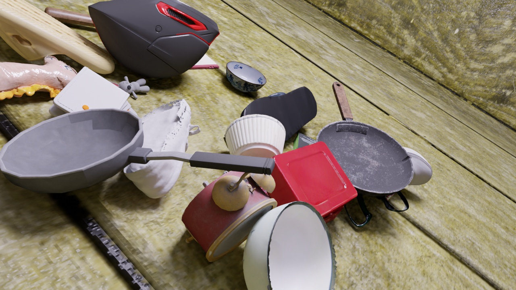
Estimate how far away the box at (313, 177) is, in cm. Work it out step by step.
Edge pixels: (284, 152), (330, 220)
Physical size across the view ~ 14.3 cm
Size in the image = sqrt((330 - 284)**2 + (220 - 152)**2) = 82 px
Focal length ~ 370 px
Distance = focal length * physical size / size in the image = 370 * 14.3 / 82 = 64.5 cm
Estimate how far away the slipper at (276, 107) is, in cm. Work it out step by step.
Edge pixels: (240, 116), (316, 103)
Physical size across the view ~ 17.8 cm
Size in the image = sqrt((316 - 240)**2 + (116 - 103)**2) = 77 px
Distance = focal length * physical size / size in the image = 370 * 17.8 / 77 = 85.5 cm
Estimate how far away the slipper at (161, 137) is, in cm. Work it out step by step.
Edge pixels: (183, 99), (140, 190)
Physical size across the view ~ 16.7 cm
Size in the image = sqrt((183 - 140)**2 + (190 - 99)**2) = 101 px
Distance = focal length * physical size / size in the image = 370 * 16.7 / 101 = 61.2 cm
